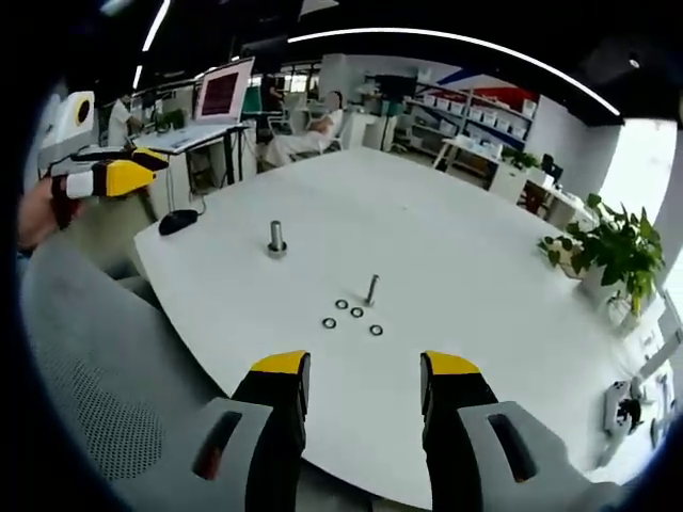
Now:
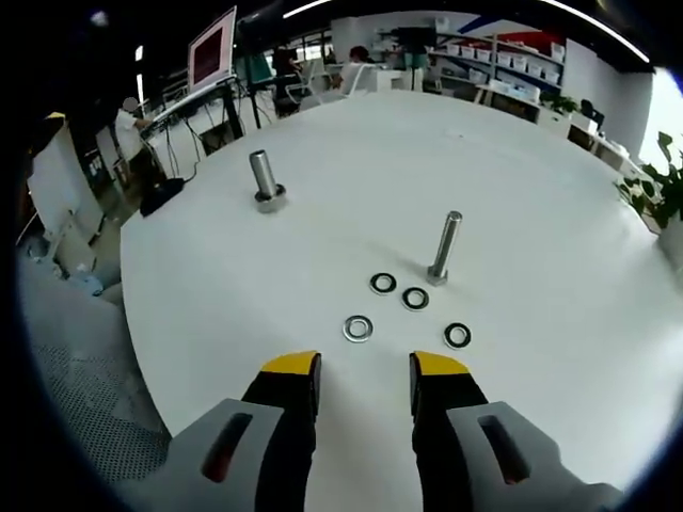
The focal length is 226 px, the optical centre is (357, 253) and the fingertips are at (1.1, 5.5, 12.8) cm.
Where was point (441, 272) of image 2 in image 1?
[370, 301]
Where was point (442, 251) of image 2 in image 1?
[370, 291]
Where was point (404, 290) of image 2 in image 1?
[352, 308]
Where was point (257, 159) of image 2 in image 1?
[276, 227]
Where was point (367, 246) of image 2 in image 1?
[335, 283]
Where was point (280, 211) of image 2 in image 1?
[282, 259]
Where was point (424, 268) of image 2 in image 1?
[362, 298]
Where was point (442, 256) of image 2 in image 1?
[370, 294]
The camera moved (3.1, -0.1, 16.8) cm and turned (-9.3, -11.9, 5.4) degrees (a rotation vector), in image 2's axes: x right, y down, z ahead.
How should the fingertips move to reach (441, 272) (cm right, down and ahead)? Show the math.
Match in image 1: (370, 301)
Lens distortion: too large to triangulate
Depth ≈ 14.9 cm
Right of the camera ≈ 5.8 cm
Down from the camera ≈ 1.3 cm
From the fingertips = (right, down, depth) − fingertips = (5.8, 1.3, 14.9) − (1.1, 5.5, 12.8) = (4.7, -4.2, 2.1) cm
Would the fingertips close on that exact spot? no
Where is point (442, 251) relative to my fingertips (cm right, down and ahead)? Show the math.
Match in image 1: (370, 291)
Lens distortion: too large to triangulate
Depth ≈ 13.6 cm
Right of the camera ≈ 5.4 cm
Down from the camera ≈ -0.2 cm
From the fingertips = (right, down, depth) − fingertips = (5.4, -0.2, 13.6) − (1.1, 5.5, 12.8) = (4.3, -5.7, 0.8) cm
Would the fingertips close on that exact spot? no
